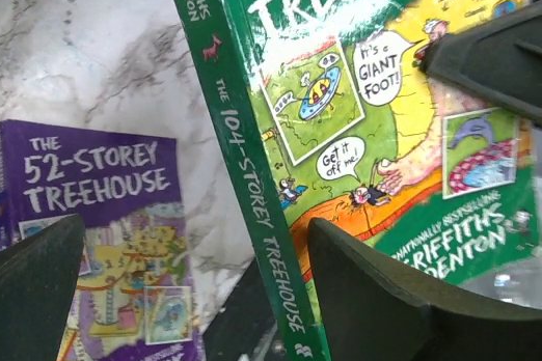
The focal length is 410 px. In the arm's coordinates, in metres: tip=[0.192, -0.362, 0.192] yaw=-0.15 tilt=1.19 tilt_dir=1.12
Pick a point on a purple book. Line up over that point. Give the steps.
Purple book: at (132, 354)
Going straight down, the gripper lands at: (53, 243)
Error right in the image: about 0.042 m
Error up in the image: about -0.071 m
Image right, in the arm's axes = (cos(yaw), sin(yaw)) = (cos(-0.15), sin(-0.15)) = (0.989, -0.149)
Image up, in the arm's axes = (-sin(yaw), cos(yaw)) = (0.149, 0.989)
Move = error right * image right + error up * image up = 0.042 * (0.989, -0.149) + (-0.071) * (0.149, 0.989) = (0.031, -0.076) m
Goal = tip + move = (0.192, -0.362) + (0.031, -0.076) = (0.223, -0.438) m
Length of the move = sqrt(0.031^2 + (-0.076)^2) = 0.082 m
Lined up before the move (within 0.02 m)? 0.082 >= 0.02, so no
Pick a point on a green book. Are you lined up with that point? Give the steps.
Green book: at (312, 19)
Going straight down, the gripper lands at: (53, 243)
Error right in the image: about 0.017 m
Error up in the image: about 0.068 m
Image right, in the arm's axes = (cos(yaw), sin(yaw)) = (cos(-0.15), sin(-0.15)) = (0.989, -0.149)
Image up, in the arm's axes = (-sin(yaw), cos(yaw)) = (0.149, 0.989)
Move = error right * image right + error up * image up = 0.017 * (0.989, -0.149) + 0.068 * (0.149, 0.989) = (0.027, 0.065) m
Goal = tip + move = (0.192, -0.362) + (0.027, 0.065) = (0.219, -0.297) m
Length of the move = sqrt(0.027^2 + 0.065^2) = 0.070 m
Lined up (within 0.02 m)? 0.070 >= 0.02, so no
